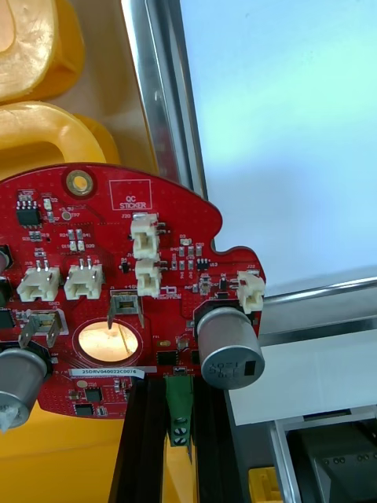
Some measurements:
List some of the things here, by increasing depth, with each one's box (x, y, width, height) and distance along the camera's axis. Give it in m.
- yellow plastic bin: [0, 0, 85, 102]; 0.109 m
- yellow plastic bin: [0, 102, 119, 77]; 0.121 m
- white paper sheet: [181, 0, 196, 294]; 0.175 m
- white paper sheet: [229, 330, 148, 95]; 0.269 m
- yellow plastic bin: [0, 404, 192, 99]; 0.290 m

